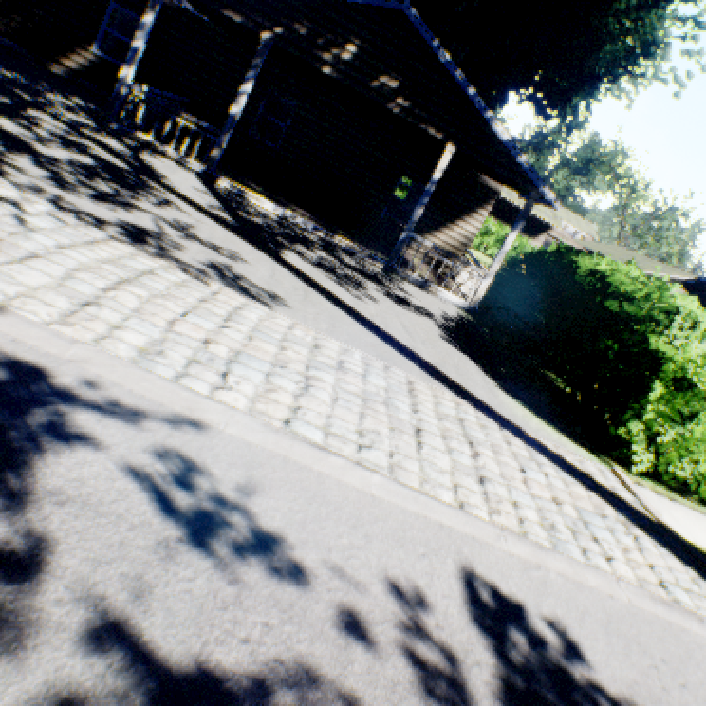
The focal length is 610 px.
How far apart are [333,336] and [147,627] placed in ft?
19.0

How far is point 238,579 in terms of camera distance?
3742 mm

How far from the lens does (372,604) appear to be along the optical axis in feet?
13.2

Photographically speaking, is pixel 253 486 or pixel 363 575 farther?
pixel 253 486

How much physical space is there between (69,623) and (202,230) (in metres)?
8.42

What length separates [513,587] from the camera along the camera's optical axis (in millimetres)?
4878

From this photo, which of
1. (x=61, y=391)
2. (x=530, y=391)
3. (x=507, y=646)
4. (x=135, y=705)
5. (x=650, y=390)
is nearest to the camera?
(x=135, y=705)

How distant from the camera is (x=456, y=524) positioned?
5.39m

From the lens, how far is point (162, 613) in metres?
3.32

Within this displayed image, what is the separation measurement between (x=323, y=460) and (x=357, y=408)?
1.29 metres

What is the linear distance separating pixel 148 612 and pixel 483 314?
14.9 m

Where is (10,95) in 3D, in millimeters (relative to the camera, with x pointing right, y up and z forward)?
(-6782, 5241, 13291)

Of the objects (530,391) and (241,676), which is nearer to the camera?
(241,676)

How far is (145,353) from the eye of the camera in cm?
569

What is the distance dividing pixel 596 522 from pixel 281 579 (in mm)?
4429

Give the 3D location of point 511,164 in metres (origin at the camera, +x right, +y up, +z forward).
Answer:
(4.10, 4.85, 14.92)

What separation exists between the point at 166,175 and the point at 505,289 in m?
17.3

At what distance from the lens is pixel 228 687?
3088 millimetres

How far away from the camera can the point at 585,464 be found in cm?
877

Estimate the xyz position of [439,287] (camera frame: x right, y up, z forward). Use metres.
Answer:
(2.39, 1.77, 16.05)

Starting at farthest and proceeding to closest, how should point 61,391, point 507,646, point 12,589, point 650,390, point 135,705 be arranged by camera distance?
point 650,390 → point 61,391 → point 507,646 → point 12,589 → point 135,705

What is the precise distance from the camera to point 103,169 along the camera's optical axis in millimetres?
11321

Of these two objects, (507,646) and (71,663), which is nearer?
(71,663)
